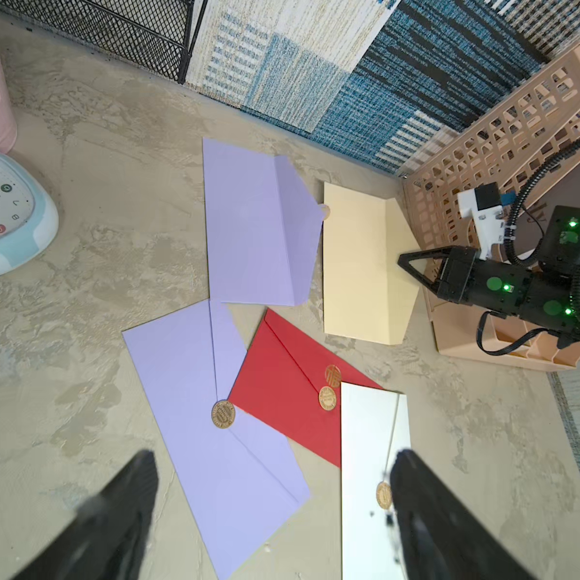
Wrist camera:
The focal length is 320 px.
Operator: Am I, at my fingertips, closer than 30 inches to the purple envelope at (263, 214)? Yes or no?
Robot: Yes.
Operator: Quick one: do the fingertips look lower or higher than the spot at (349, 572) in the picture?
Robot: Higher.
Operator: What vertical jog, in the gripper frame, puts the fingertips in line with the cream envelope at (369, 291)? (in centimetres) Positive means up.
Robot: -14.0
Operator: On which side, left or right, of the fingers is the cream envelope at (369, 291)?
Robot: right
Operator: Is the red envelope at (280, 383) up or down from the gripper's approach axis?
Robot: down
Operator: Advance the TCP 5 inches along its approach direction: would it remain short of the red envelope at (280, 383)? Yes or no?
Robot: Yes.
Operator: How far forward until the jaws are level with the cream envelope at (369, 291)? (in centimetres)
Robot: 35.8
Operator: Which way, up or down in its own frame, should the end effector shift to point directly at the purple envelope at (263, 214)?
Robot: down
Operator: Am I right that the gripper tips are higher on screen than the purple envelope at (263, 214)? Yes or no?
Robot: No.
